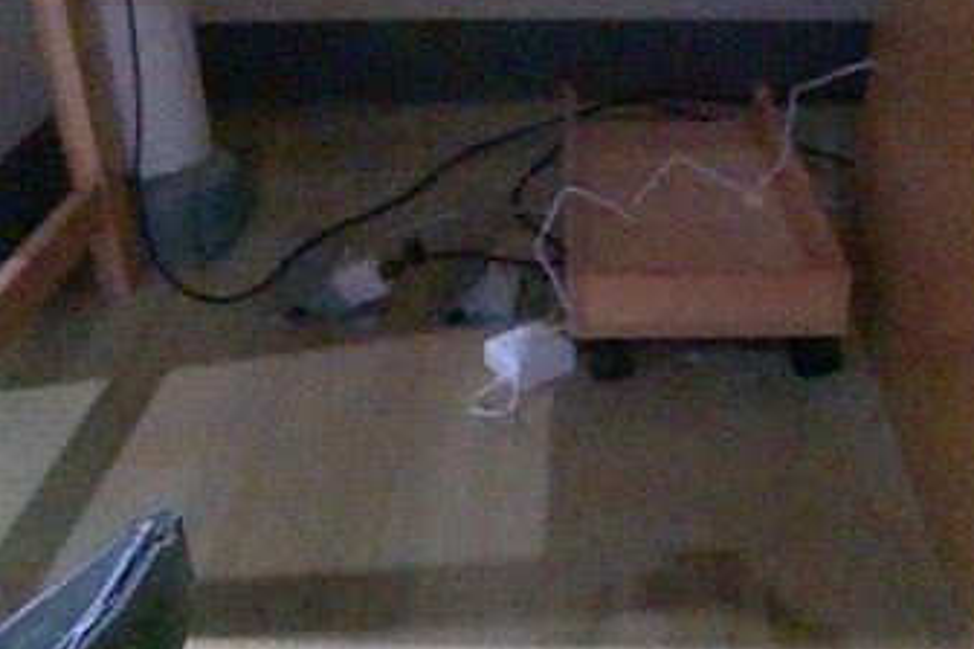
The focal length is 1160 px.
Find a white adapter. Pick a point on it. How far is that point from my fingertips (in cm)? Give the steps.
Where the fingertips would meet: pixel (645, 556), depth ~ 10.0 cm
White adapter: pixel (531, 354), depth ~ 103.4 cm
Ahead = object depth - fingertip depth = 103.4 - 10.0 = 93.4 cm
Right of the fingertips ~ -2.8 cm
Down from the fingertips ~ 2.9 cm
Total distance = sqrt(ahead**2 + right**2 + down**2) = sqrt(93.4**2 + (-2.8)**2 + 2.9**2) = 93.5 cm
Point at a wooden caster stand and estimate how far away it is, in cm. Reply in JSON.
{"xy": [781, 268], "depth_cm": 106.0}
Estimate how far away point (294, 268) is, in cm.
121.5
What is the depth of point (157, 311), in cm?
115.1
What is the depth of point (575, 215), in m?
1.175
